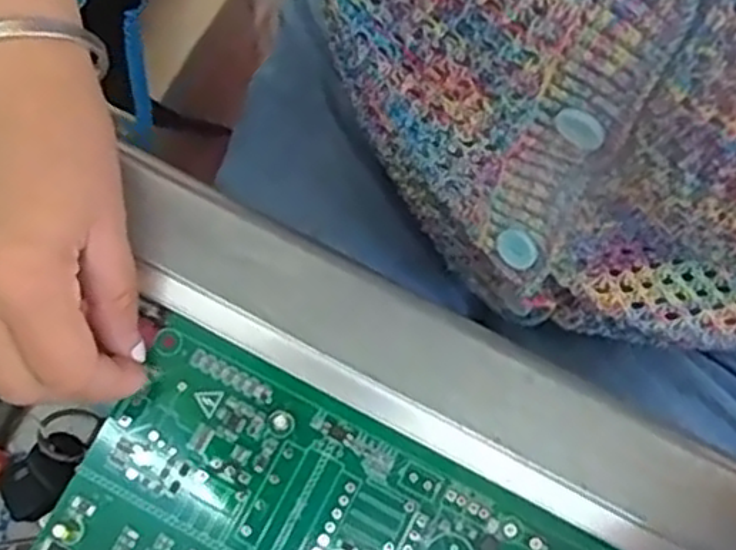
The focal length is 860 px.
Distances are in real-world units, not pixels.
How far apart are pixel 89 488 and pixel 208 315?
0.075m

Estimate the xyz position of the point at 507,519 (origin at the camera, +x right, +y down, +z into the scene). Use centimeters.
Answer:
(4.9, 8.7, 30.5)

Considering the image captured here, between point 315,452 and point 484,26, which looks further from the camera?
point 315,452

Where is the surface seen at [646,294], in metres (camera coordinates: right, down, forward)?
(0.112, 0.008, 0.357)

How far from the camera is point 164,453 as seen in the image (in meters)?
0.301

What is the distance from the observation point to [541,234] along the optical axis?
33.6 cm

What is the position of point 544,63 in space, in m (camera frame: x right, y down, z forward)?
(0.054, -0.065, 0.273)

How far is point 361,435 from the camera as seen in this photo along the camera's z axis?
30.7cm

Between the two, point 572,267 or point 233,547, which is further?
point 572,267

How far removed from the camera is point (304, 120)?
472mm

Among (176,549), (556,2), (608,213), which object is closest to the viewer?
(556,2)

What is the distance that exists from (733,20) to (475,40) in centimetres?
8.2

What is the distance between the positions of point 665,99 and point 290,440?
0.165 meters

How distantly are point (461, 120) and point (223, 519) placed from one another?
165 mm

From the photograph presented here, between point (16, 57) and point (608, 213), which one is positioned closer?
point (16, 57)

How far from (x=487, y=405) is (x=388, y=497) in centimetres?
4.8

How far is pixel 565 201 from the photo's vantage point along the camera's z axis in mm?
326

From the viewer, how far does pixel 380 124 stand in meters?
0.400

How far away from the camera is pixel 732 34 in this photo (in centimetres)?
22.9

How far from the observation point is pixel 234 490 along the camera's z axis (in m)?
0.299

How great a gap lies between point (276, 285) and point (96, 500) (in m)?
0.099

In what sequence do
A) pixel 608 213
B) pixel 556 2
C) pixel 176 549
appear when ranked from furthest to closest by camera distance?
pixel 608 213
pixel 176 549
pixel 556 2

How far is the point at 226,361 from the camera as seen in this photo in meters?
0.312
